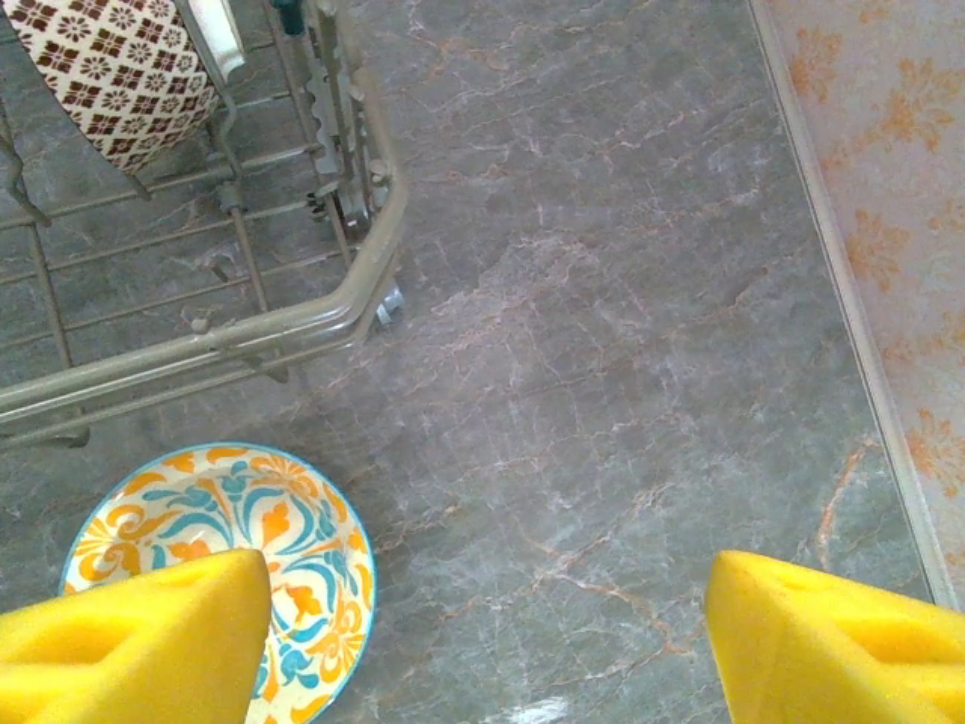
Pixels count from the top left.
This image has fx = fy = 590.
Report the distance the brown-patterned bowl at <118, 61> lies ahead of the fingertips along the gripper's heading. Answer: 160 millimeters
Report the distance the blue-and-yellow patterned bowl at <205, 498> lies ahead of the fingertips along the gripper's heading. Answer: 146 millimeters
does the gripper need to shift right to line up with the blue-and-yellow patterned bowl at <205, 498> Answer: no
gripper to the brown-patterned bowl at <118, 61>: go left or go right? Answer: left
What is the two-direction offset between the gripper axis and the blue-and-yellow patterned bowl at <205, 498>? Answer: left by 131 millimeters; down by 105 millimeters
